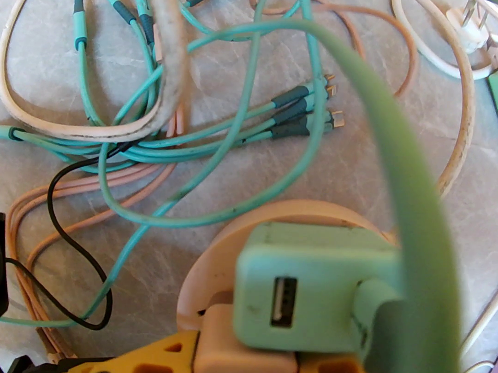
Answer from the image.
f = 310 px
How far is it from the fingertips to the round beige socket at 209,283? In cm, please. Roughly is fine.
3
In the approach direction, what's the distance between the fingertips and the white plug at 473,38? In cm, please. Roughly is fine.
10
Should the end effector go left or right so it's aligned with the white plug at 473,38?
right
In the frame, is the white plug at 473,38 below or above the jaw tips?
above
